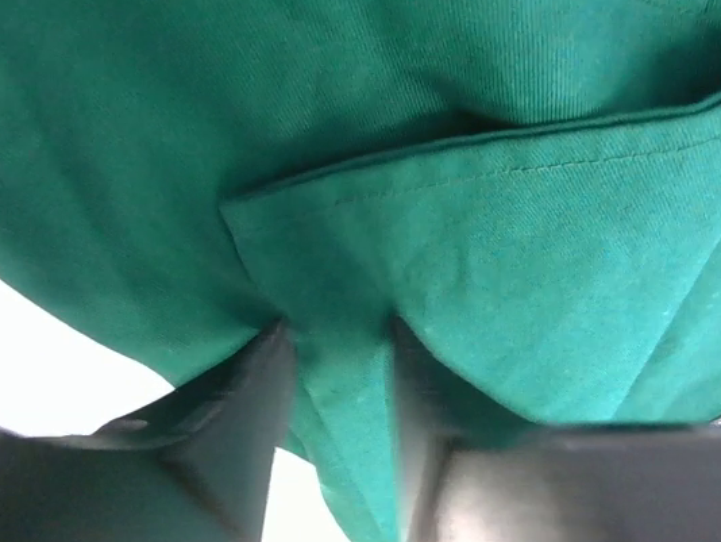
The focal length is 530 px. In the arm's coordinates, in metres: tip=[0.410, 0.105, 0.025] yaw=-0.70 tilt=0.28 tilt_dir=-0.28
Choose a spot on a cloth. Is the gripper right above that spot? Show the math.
Cloth: at (515, 142)
Spot straight below the gripper: (342, 325)
Gap right in the picture ~ 0.034 m
Gap up in the picture ~ 0.060 m
Picture right, in the arm's axes = (cos(yaw), sin(yaw)) = (cos(-0.70), sin(-0.70)) = (0.765, -0.644)
Picture up, in the arm's axes = (-sin(yaw), cos(yaw)) = (0.644, 0.765)
Move = gap right * picture right + gap up * picture up = 0.034 * (0.765, -0.644) + 0.060 * (0.644, 0.765) = (0.065, 0.024) m
New position = tip + move = (0.410, 0.105) + (0.065, 0.024) = (0.475, 0.129) m
Distance to move = sqrt(0.065**2 + 0.024**2) = 0.069 m
Lined up (within 0.02 m)? 0.069 >= 0.02, so no
